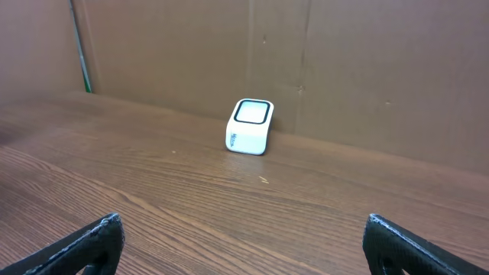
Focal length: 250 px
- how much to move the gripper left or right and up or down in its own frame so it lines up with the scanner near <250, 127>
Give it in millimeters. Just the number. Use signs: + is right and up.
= 14, -130
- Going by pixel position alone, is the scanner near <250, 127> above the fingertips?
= yes
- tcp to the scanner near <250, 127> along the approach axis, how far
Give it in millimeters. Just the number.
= 417
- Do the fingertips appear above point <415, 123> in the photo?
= no
